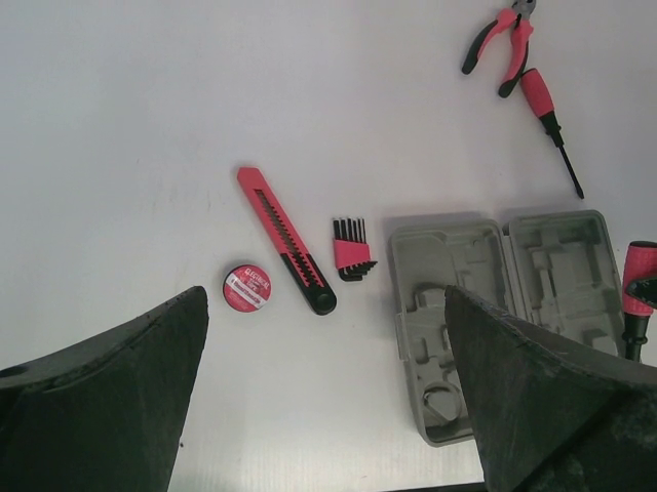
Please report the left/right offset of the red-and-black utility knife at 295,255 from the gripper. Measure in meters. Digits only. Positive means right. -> -0.031
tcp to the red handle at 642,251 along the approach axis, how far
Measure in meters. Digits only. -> 0.103
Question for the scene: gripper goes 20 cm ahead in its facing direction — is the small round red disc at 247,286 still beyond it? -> No
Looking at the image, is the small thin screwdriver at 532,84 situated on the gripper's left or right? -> right
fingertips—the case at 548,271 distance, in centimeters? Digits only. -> 35.5
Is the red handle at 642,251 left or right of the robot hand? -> right
